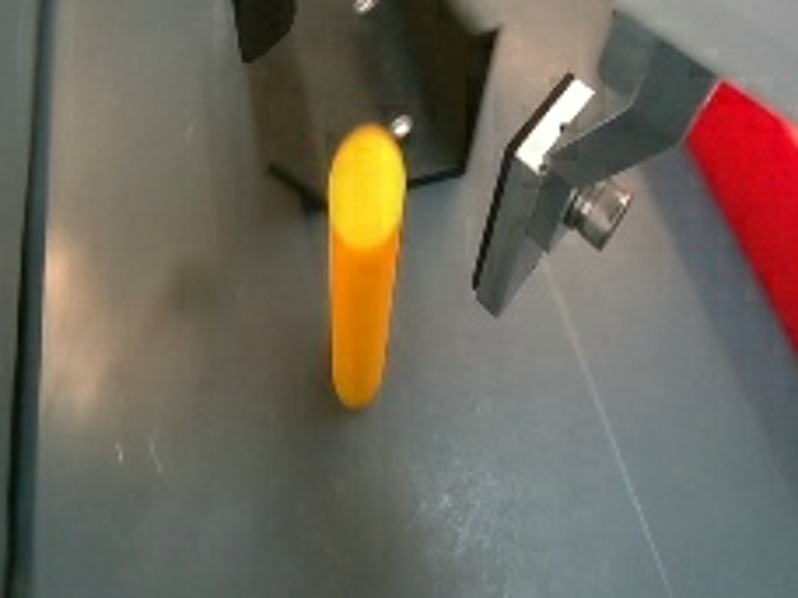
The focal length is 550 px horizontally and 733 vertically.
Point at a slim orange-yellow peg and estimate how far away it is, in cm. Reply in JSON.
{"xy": [369, 183], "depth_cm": 16.3}
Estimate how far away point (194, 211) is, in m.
0.282
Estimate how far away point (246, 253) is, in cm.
27.1
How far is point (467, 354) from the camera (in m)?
0.250
